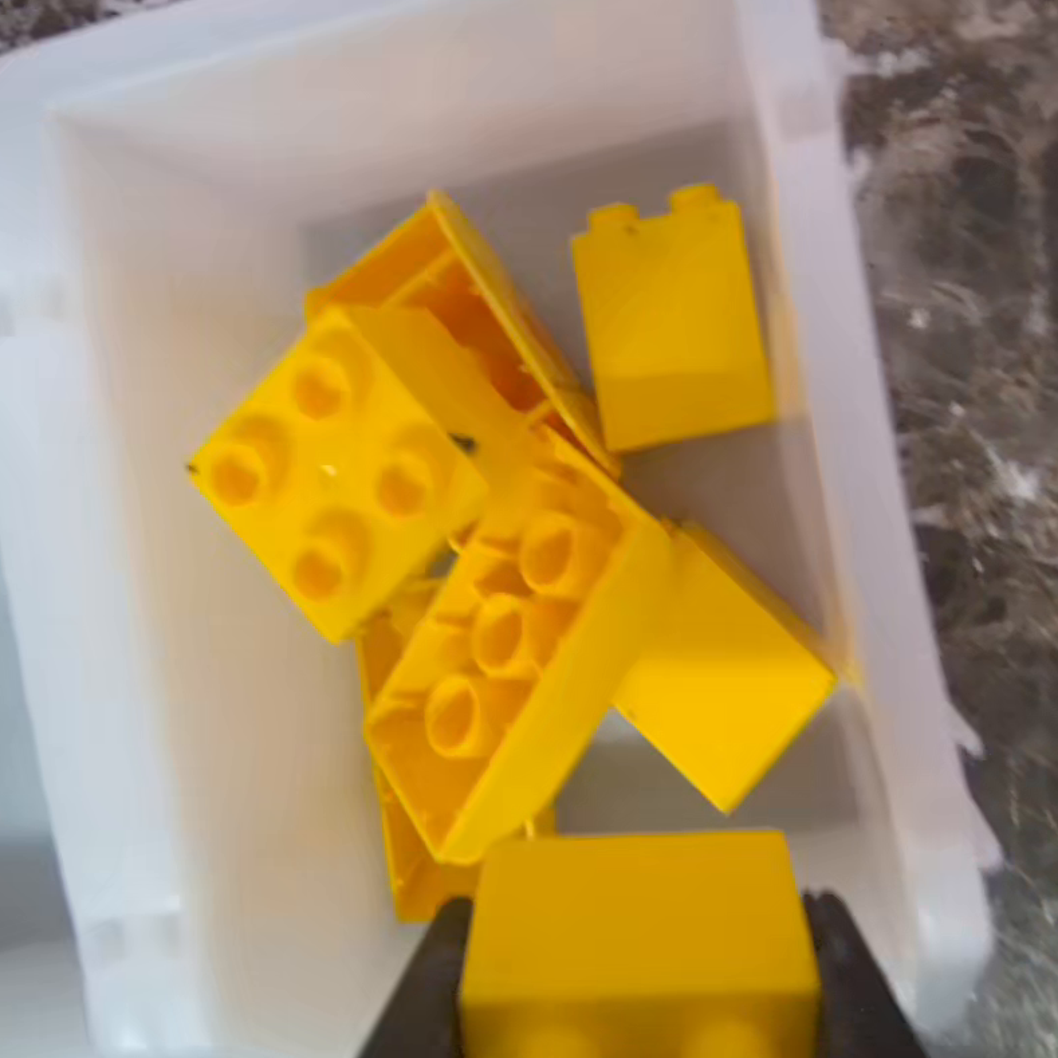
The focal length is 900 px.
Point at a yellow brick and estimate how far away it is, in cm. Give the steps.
Pixel: (644, 966)
Opposite edges: (461, 1034), (815, 1034)
Size in pixels = 815 − 461 = 354 px
Physical size ≈ 2.9 cm
Distance = focal length × physical size ÷ size in pixels = 900 × 2.9 ÷ 354 = 7.4 cm
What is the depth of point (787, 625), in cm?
16.9
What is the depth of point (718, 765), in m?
0.166
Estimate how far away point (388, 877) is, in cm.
18.3
